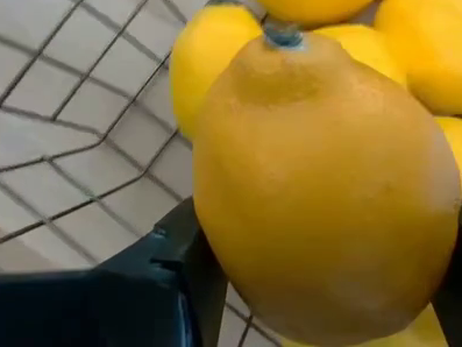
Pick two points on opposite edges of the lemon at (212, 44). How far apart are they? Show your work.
Actual size ≈ 5.3 cm
Endpoints: (173, 105), (238, 6)
Size in the image = √((238 − 173)² + (105 − 6)²) = 118 px
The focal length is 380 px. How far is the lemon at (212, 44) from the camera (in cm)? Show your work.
Distance from the camera = focal length × actual size / size in the image = 380 × 5.3 / 118 = 17.1 cm
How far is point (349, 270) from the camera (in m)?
0.07
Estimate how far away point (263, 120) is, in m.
0.07
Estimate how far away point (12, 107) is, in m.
0.20
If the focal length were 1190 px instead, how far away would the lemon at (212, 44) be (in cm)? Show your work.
Distance from the camera = focal length × actual size / size in the image = 1190 × 5.3 / 118 = 53.4 cm
